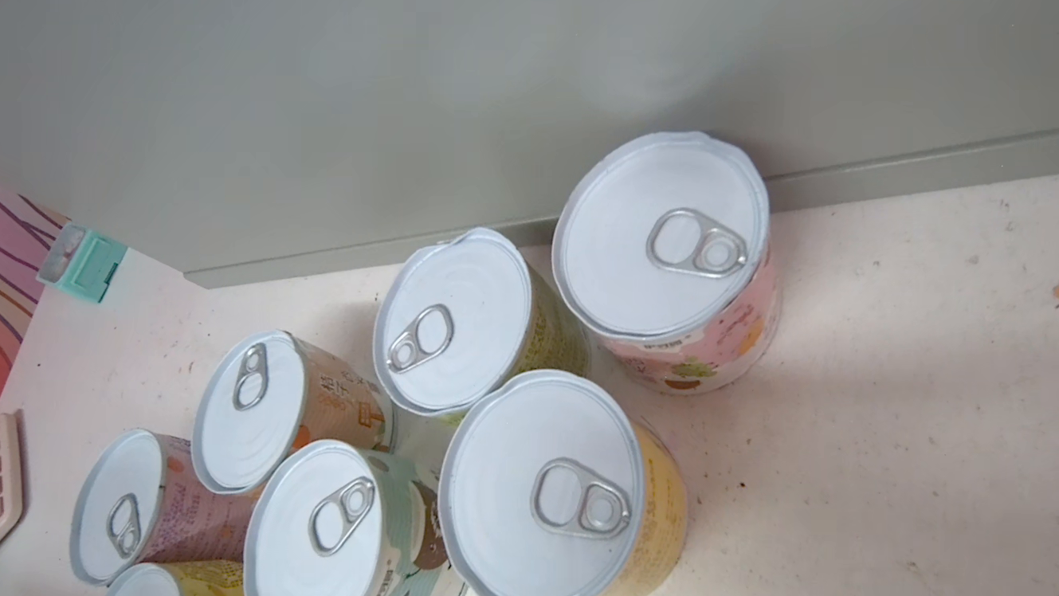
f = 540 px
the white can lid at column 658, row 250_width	7.3 cm
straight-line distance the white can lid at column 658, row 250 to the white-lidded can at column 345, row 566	15.7 cm
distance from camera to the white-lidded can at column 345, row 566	20.1 cm
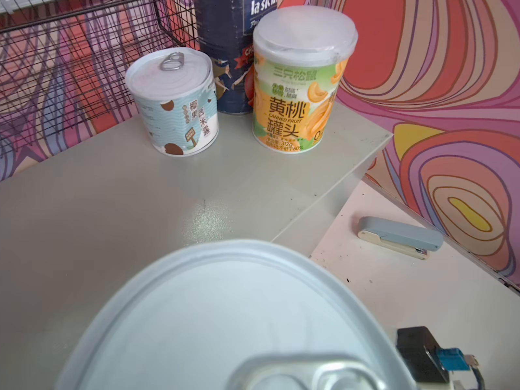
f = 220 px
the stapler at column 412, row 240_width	6.6 cm
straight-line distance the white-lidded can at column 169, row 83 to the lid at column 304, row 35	10.8 cm
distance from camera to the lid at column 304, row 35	15.2 cm
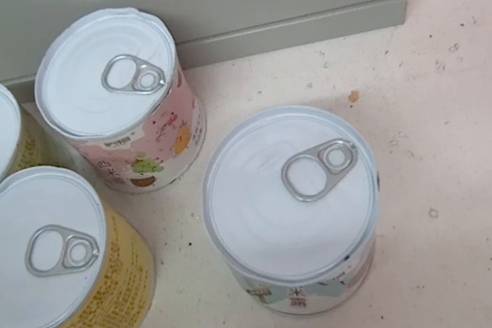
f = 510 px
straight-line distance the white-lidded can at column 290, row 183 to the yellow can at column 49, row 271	10.8 cm
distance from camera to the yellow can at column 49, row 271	21.6 cm
